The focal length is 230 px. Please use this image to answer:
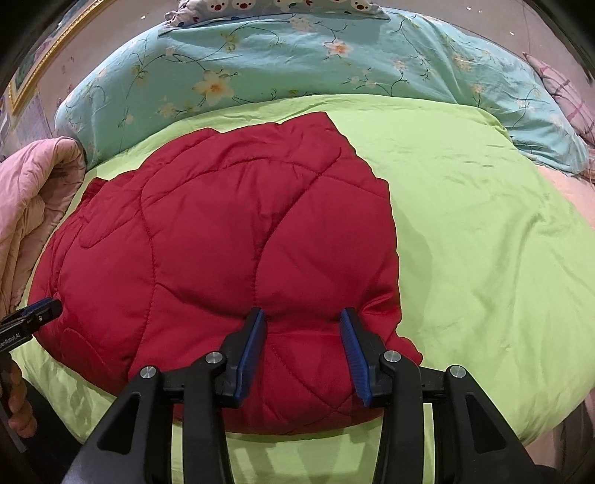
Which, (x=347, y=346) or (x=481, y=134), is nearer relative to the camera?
(x=347, y=346)

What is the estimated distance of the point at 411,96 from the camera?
463 mm

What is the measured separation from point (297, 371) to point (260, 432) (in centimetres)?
4.5

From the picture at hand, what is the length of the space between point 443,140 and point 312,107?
0.310 metres

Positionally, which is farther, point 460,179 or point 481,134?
point 481,134

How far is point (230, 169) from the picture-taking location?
0.166 meters

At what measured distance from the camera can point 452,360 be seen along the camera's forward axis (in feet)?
0.374

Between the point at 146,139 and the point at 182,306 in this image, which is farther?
the point at 146,139

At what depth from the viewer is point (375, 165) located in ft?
0.984

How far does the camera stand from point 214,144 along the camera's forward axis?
0.670 ft

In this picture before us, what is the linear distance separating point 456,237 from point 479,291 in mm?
68

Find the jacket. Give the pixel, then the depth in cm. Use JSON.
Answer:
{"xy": [208, 253], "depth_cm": 12.2}

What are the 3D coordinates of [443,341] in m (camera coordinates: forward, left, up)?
(0.126, -0.096, -0.059)

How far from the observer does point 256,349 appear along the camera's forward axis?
9.0cm

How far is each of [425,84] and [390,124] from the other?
0.878ft

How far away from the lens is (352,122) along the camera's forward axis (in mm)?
411

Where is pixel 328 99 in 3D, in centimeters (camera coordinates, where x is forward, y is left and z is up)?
(46.2, -6.5, 37.4)

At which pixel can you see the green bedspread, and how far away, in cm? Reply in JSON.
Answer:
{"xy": [483, 231], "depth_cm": 18.7}

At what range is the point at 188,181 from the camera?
16.3 cm
